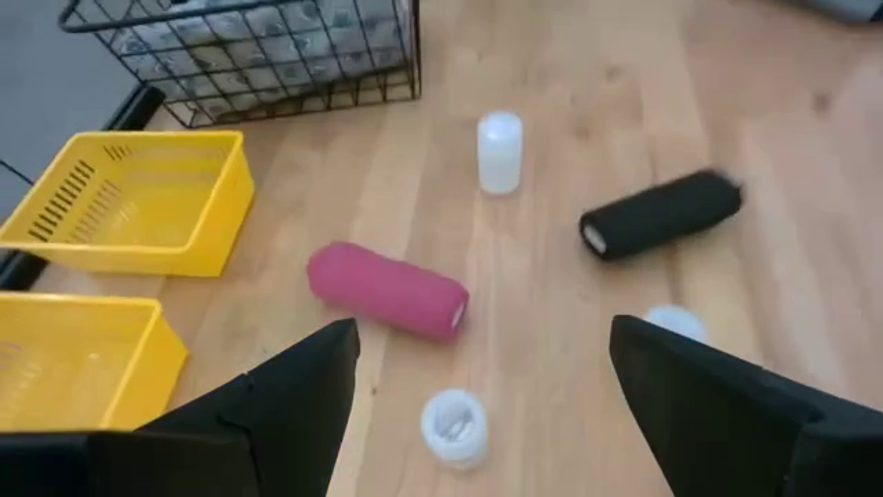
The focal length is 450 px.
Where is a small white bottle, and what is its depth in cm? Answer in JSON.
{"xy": [501, 130], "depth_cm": 30.8}
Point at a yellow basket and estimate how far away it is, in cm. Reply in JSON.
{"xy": [133, 207], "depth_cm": 37.9}
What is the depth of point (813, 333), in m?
0.274
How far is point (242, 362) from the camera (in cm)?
29.5
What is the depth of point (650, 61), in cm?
43.1
